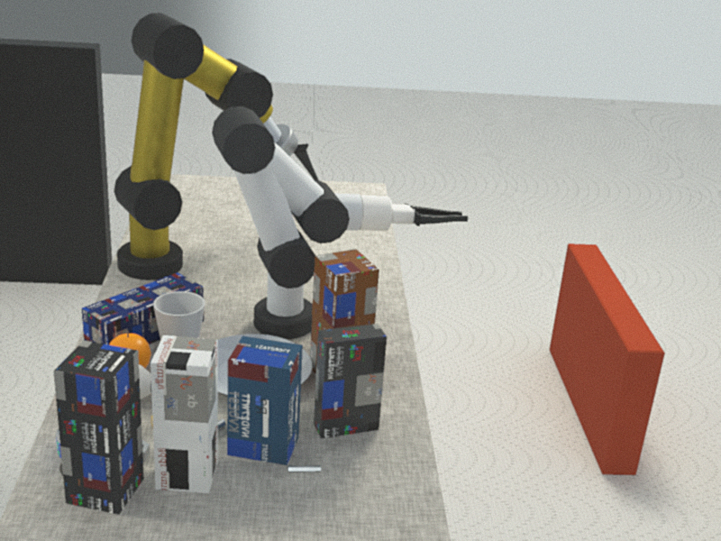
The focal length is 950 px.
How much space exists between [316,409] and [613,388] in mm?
1312

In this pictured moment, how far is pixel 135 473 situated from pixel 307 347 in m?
0.445

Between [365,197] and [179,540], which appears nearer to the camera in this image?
[179,540]

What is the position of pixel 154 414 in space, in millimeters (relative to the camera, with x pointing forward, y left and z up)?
(1220, 264, -184)

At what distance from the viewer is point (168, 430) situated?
1230 mm

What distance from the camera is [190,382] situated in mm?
1197

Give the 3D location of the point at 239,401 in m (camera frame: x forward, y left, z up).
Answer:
(1.305, 0.166, -0.180)

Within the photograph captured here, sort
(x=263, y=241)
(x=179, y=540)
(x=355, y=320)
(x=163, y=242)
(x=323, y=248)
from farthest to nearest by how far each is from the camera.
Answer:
(x=323, y=248) → (x=163, y=242) → (x=263, y=241) → (x=355, y=320) → (x=179, y=540)

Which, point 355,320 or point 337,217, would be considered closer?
point 355,320

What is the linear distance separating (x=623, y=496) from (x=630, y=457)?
109 mm

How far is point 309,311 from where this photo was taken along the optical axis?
5.480 ft

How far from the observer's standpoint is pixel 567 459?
8.572 ft

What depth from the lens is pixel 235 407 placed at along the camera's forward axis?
1.310 meters

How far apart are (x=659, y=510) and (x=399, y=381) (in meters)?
1.216

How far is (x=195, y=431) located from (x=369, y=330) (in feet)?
0.954

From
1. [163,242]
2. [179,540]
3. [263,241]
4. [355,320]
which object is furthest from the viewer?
[163,242]

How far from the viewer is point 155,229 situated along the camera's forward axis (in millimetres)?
1778

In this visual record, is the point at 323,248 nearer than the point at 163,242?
No

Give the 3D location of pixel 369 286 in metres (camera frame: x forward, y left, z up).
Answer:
(1.459, -0.014, -0.024)

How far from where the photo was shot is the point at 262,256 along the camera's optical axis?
162.0 cm

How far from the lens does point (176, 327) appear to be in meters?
1.540

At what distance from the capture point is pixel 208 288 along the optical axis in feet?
5.905

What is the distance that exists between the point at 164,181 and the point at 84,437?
0.680 metres
